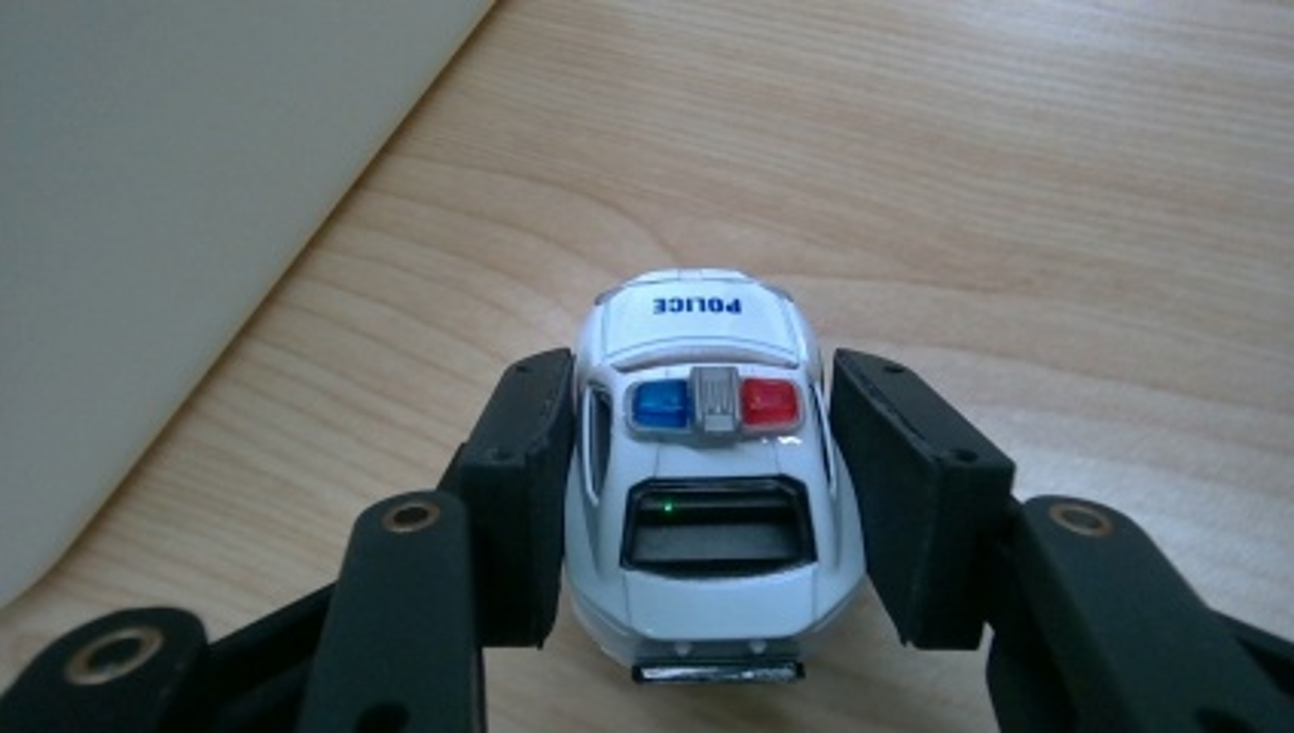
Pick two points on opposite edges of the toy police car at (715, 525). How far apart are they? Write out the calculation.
Physical span ~ 5.4 cm
Endpoints: (715, 270), (715, 679)
Span in the image = 679 - 270 = 409 px
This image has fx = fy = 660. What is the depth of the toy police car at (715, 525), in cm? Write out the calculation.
Distance = focal length * physical span / span in the image = 660 * 5.4 / 409 = 8.7 cm
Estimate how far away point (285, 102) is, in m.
0.134
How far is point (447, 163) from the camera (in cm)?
16.5
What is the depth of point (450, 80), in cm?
17.5
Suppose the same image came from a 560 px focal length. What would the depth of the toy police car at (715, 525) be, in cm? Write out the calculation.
Distance = focal length * physical span / span in the image = 560 * 5.4 / 409 = 7.4 cm
